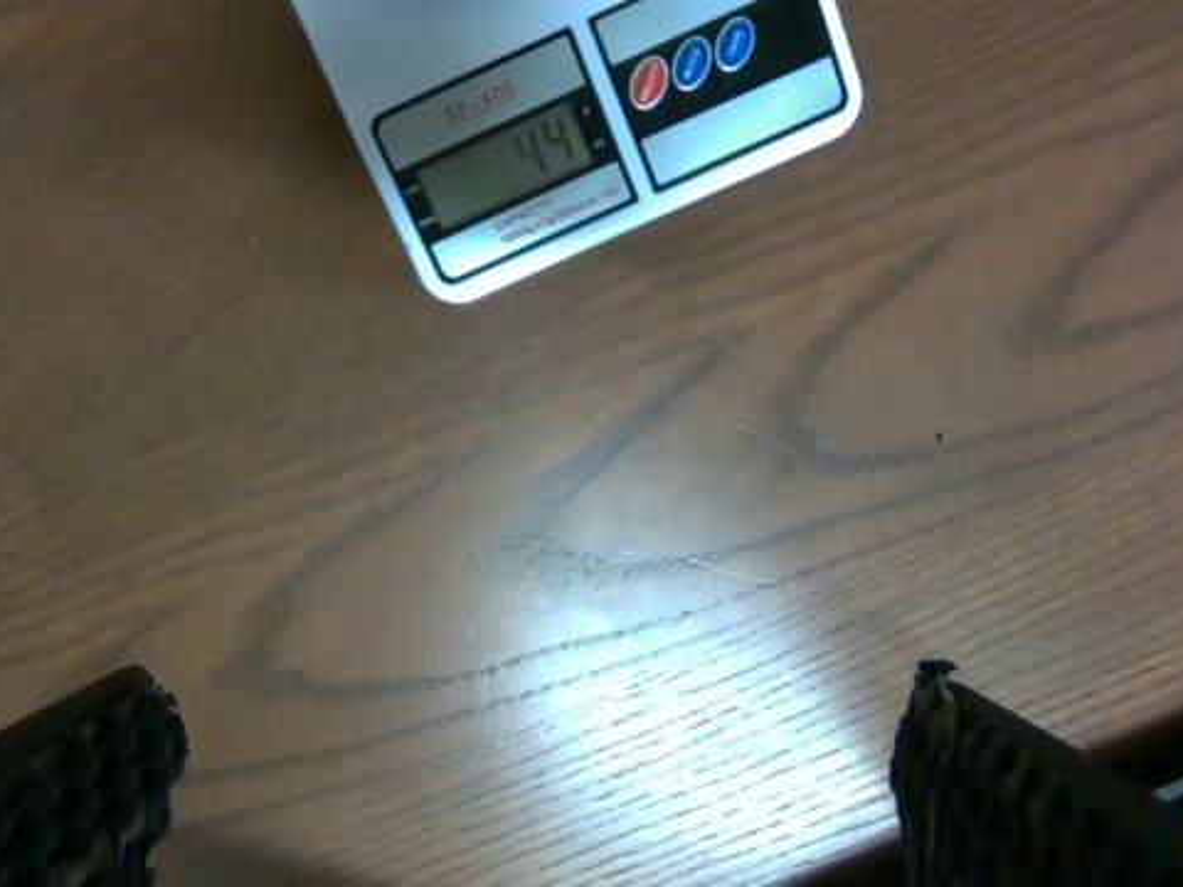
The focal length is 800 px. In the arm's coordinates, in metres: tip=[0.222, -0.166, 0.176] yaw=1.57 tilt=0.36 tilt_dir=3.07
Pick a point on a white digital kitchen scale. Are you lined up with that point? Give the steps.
White digital kitchen scale: pixel (553, 114)
Spot straight below the gripper: (528, 490)
Offset right in the picture ≈ 0.006 m
Offset up in the picture ≈ 0.121 m
Picture right, in the arm's axes = (cos(yaw), sin(yaw)) = (cos(1.57), sin(1.57)) = (0.001, 1.000)
Picture up, in the arm's axes = (-sin(yaw), cos(yaw)) = (-1.000, 0.001)
Move = offset right × picture right + offset up × picture up = 0.006 × (0.001, 1.000) + 0.121 × (-1.000, 0.001) = (-0.121, 0.006) m
New position = tip + move = (0.222, -0.166) + (-0.121, 0.006) = (0.101, -0.160) m
Length of the move = √((-0.121)² + 0.006²) = 0.121 m
Lined up (within 0.02 m)? 0.121 ≥ 0.02, so no
